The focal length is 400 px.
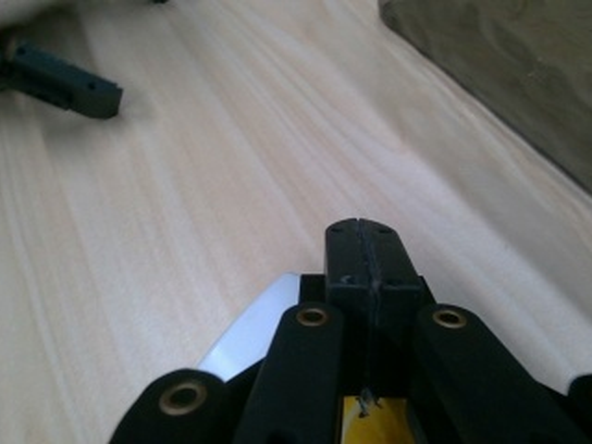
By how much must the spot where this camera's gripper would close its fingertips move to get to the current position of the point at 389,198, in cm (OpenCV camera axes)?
(2.0, -1.5, 3.8)

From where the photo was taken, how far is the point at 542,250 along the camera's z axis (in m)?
0.129

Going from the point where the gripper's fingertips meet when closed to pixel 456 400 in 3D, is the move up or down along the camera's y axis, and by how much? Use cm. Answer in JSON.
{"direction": "down", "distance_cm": 1.7}

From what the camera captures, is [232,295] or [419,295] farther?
[232,295]

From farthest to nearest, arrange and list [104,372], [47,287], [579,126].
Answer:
[47,287]
[104,372]
[579,126]

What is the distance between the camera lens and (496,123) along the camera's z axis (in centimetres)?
15.3

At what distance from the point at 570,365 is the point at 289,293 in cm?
8.6

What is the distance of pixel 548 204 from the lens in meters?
0.135

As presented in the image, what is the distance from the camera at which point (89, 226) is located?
17.6cm

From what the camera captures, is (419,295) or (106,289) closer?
(419,295)

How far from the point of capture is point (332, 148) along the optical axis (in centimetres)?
16.5

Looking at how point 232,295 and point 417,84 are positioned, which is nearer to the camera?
point 232,295

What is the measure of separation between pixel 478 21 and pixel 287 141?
0.273 feet

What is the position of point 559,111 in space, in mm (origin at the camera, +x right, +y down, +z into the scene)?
(84, -35, 123)

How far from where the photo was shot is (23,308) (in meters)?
0.166

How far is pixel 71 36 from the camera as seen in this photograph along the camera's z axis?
240mm

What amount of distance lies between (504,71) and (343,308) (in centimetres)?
11.0

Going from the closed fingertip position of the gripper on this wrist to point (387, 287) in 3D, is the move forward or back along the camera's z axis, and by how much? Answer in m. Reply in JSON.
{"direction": "back", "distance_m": 0.038}

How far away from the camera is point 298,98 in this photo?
0.180 metres

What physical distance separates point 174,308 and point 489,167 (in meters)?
0.128

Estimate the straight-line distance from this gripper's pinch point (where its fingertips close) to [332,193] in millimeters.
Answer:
48

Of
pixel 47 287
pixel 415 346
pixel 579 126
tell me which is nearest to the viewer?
pixel 415 346

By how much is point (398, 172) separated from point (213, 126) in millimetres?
86

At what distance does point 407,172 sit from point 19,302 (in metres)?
0.164

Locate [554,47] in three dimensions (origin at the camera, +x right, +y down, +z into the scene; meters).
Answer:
(0.074, -0.050, 0.111)

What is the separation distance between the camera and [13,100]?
0.736 ft

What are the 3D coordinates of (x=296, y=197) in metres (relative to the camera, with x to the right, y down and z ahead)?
(0.001, -0.010, 0.159)
